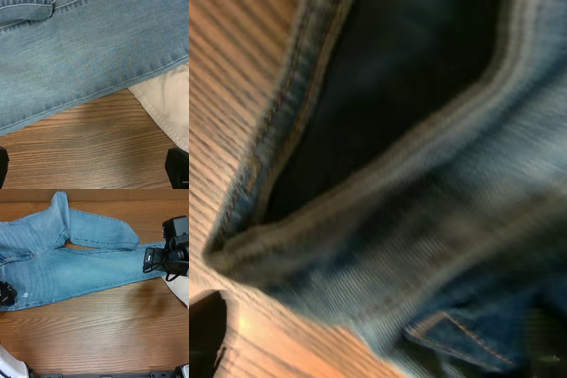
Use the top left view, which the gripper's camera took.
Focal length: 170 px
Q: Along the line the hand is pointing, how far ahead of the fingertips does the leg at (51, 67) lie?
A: 7.4 inches
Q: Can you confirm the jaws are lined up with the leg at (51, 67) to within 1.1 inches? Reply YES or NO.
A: NO
